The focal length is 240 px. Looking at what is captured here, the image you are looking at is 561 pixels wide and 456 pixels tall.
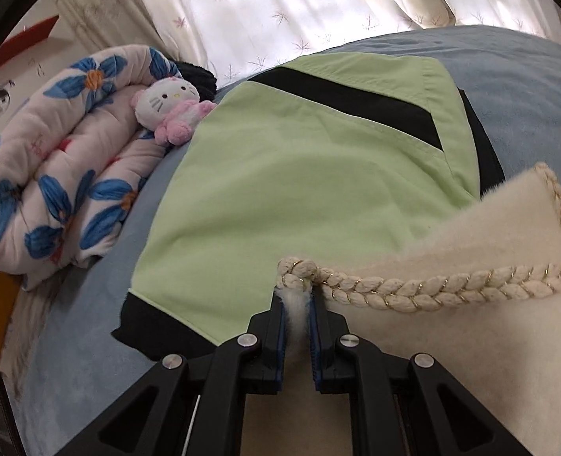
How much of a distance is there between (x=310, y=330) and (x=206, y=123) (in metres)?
0.243

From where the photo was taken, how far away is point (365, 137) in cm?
15.4

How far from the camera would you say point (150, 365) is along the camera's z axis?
15.4cm

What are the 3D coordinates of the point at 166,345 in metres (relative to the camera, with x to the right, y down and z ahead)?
(-0.071, 0.071, 0.125)

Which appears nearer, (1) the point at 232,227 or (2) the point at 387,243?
(2) the point at 387,243

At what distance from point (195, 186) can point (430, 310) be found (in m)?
0.176

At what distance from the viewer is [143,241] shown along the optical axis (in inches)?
11.45

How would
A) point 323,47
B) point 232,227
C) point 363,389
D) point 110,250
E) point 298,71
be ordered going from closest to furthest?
1. point 363,389
2. point 232,227
3. point 298,71
4. point 110,250
5. point 323,47

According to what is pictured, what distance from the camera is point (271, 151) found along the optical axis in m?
0.165

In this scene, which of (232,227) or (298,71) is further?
(298,71)

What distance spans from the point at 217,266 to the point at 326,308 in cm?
7.2

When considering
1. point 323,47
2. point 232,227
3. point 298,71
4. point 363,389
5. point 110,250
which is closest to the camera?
point 363,389

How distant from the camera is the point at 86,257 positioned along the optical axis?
351 millimetres

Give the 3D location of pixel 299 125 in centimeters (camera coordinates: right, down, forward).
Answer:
(1.5, -8.4, 18.7)

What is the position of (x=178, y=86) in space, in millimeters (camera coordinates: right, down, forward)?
(-247, -340, 474)

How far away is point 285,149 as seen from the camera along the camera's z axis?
16.1cm

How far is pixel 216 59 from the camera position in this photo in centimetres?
75.5

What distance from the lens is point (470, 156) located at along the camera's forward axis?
0.346 feet

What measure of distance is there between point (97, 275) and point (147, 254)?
25.7 cm

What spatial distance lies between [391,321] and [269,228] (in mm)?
86

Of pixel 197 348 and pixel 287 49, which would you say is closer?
pixel 197 348

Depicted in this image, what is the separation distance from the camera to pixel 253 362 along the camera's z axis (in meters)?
0.071
